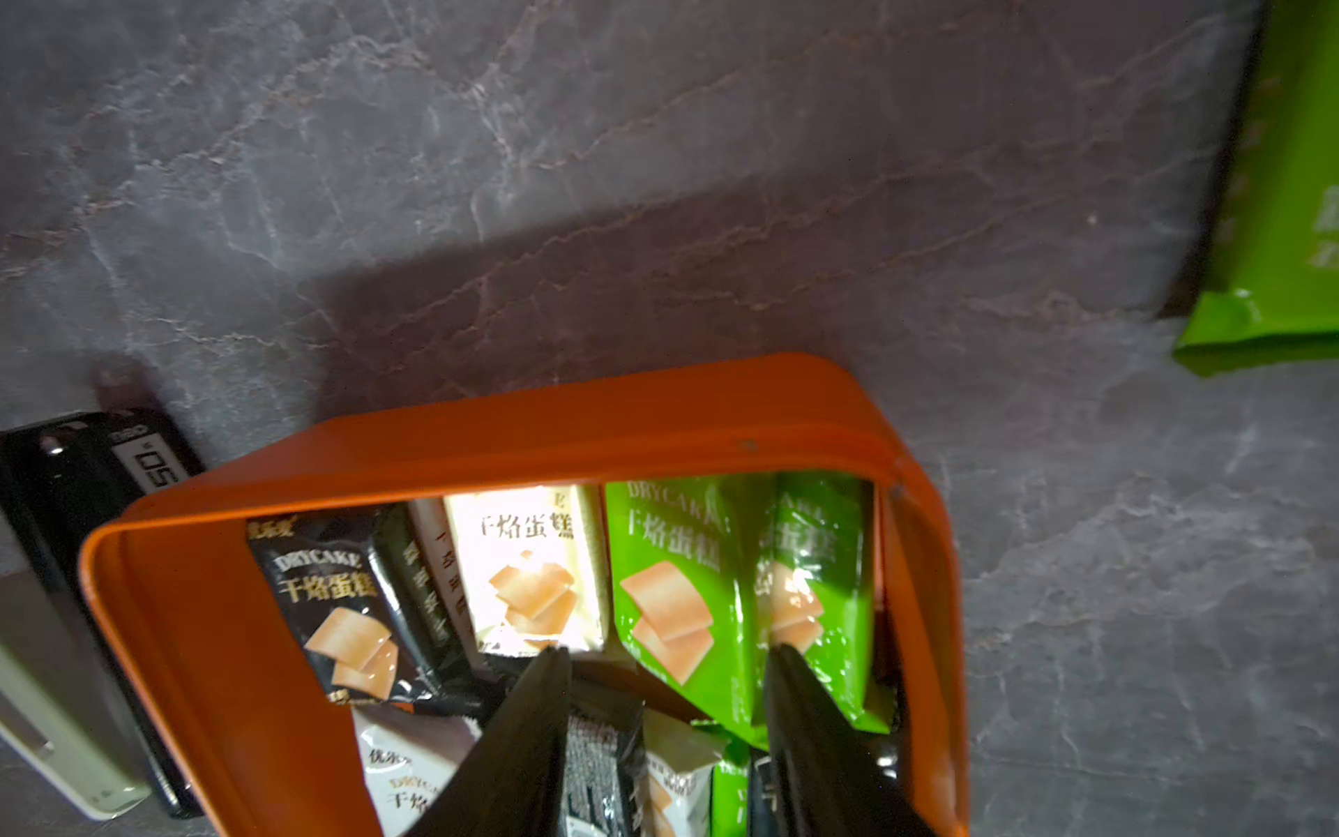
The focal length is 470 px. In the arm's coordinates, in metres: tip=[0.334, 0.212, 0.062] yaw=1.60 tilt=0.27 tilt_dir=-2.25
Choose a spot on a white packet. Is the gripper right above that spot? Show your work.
White packet: pixel (529, 572)
Going straight down, the gripper lands at: (680, 611)
Error right in the picture ≈ -0.047 m
Error up in the picture ≈ -0.006 m, ignoring height (the point only appears above the landing spot because of the viewpoint)
Picture right, in the arm's axes = (cos(yaw), sin(yaw)) = (cos(1.60), sin(1.60)) = (-0.029, 1.000)
Picture up, in the arm's axes = (-sin(yaw), cos(yaw)) = (-1.000, -0.029)
Move = error right * picture right + error up * picture up = -0.047 * (-0.029, 1.000) + (-0.006) * (-1.000, -0.029) = (0.007, -0.047) m
Goal = tip + move = (0.334, 0.212) + (0.007, -0.047) = (0.341, 0.165) m
Distance to move = sqrt(0.007^2 + (-0.047)^2) = 0.048 m
Lined up (within 0.02 m)? 0.048 >= 0.02, so no
